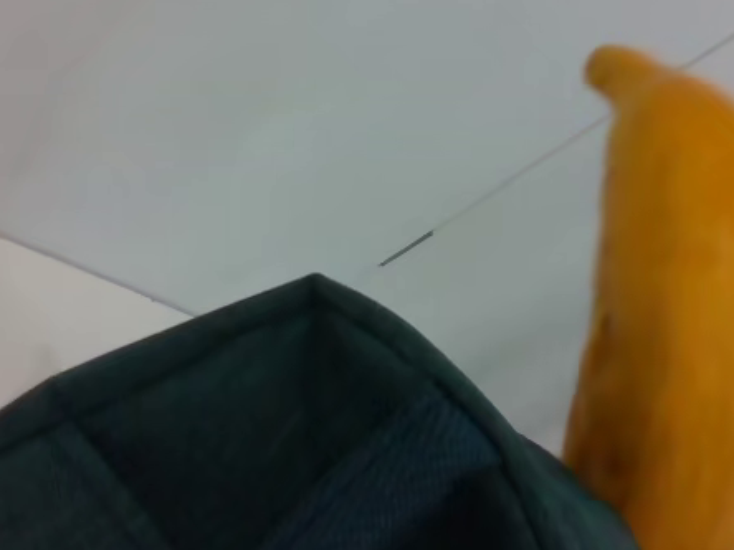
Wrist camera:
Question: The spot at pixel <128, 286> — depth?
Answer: Approximately 58.1cm.

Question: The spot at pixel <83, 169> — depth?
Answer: Approximately 47.3cm.

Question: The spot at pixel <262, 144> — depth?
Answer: Approximately 51.4cm.

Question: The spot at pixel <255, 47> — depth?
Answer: Approximately 44.8cm.

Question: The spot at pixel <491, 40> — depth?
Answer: Approximately 52.1cm.

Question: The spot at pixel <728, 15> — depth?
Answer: Approximately 60.5cm.

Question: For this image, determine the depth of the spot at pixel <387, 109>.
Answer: Approximately 53.6cm.

